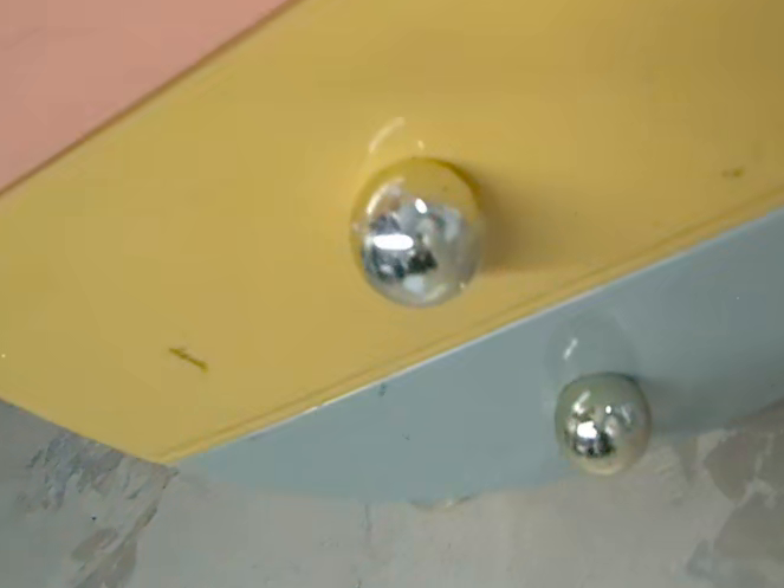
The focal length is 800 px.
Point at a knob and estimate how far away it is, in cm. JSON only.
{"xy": [419, 226], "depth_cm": 11.2}
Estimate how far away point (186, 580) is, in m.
0.32
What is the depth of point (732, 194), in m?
0.12
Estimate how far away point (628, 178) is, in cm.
11.8
